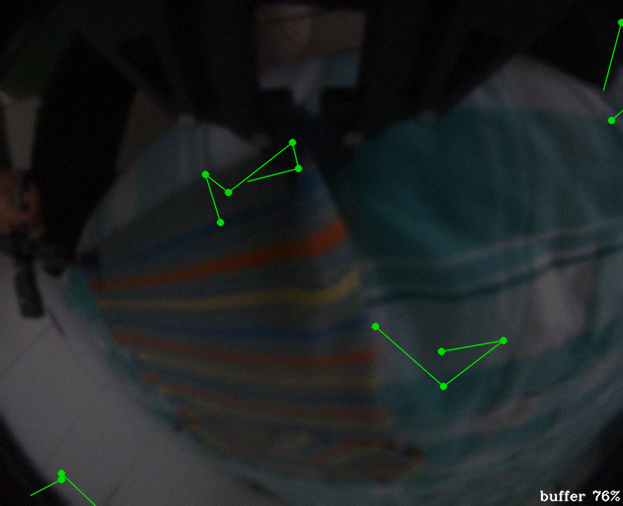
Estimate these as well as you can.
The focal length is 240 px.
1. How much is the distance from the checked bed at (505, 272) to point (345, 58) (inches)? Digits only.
5.6
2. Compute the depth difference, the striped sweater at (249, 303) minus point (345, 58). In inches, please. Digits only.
2.2
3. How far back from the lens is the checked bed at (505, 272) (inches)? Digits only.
4.1
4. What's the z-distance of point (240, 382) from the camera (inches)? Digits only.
7.6
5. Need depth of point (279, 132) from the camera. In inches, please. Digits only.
2.9
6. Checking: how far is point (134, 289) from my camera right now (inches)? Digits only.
7.6
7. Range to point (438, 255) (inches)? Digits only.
4.3
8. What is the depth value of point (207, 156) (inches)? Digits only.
4.8
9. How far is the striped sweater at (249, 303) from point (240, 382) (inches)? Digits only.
4.1
